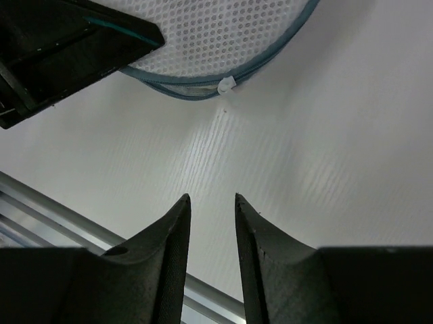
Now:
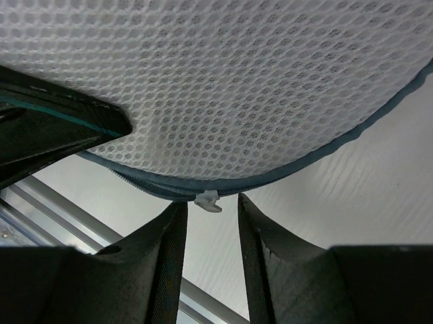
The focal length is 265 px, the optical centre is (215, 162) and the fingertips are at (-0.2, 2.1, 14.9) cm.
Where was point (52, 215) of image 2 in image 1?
[54, 225]
